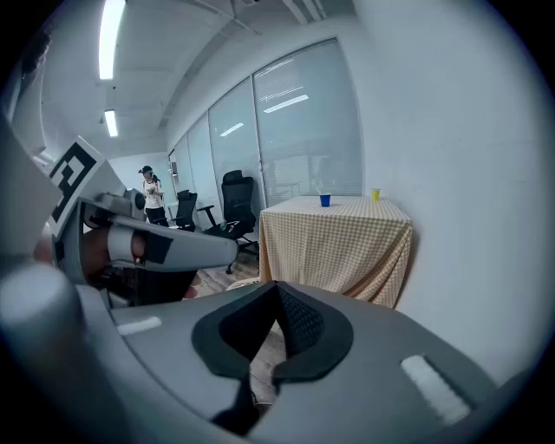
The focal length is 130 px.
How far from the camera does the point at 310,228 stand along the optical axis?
673 mm

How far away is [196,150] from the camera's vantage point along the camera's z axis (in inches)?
88.84

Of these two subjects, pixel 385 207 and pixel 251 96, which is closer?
pixel 385 207

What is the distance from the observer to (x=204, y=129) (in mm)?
1944

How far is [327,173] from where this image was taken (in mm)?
1116

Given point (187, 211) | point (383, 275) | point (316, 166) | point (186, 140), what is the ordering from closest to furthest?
point (383, 275) < point (316, 166) < point (187, 211) < point (186, 140)

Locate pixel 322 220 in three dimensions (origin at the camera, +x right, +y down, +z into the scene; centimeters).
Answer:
(22.1, 1.7, 62.5)

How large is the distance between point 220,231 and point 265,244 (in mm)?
781

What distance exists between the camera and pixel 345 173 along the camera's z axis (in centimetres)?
102.7

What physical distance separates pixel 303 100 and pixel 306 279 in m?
1.544

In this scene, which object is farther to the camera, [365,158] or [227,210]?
[227,210]

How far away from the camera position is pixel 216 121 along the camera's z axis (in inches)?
67.73

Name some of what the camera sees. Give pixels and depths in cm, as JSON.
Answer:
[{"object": "blue cup", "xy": [326, 199], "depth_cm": 73.7}]

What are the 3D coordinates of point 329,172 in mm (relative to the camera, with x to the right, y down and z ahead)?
(472, -406, 1097)

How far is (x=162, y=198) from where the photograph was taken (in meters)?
2.133

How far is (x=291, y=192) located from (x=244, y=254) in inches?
41.88

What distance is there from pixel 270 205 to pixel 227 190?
647 millimetres

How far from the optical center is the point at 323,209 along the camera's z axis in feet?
2.291
